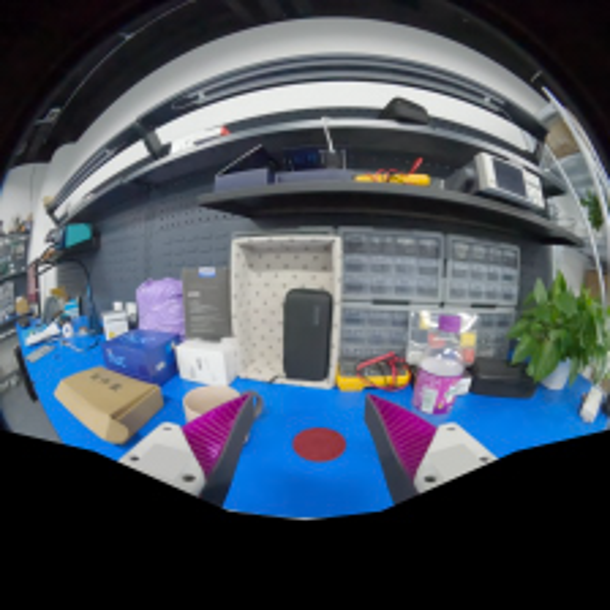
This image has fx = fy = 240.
**How much farther from the viewer is the purple jug @ x=162, y=306 than point x=336, y=197? [millimeters] Just the number.**
116

**Farther one, the blue counter @ x=300, y=477 or point x=205, y=426?**
blue counter @ x=300, y=477

**What depth does the camera see point x=404, y=137 at? [millimeters] Just the number.**
486

**Where along the depth axis is point x=208, y=398, counting from the camera? [millimeters] Just the number.**
362

